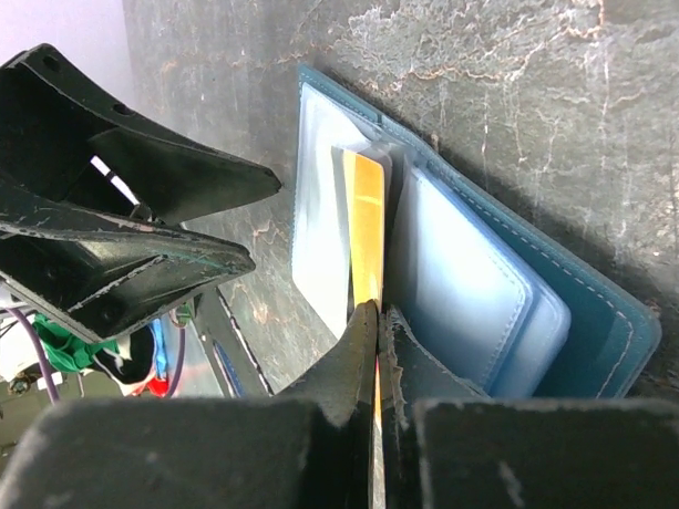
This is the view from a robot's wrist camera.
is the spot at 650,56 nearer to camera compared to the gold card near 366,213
yes
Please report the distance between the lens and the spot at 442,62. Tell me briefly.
12.6 cm, roughly.
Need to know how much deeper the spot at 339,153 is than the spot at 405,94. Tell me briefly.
Looks like 2.2 cm.
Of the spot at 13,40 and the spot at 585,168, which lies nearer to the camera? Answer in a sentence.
That would be the spot at 585,168.
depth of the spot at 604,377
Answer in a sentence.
I'd say 8.9 cm.
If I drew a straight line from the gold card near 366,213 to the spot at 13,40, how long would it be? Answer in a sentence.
I'd say 71.8 cm.
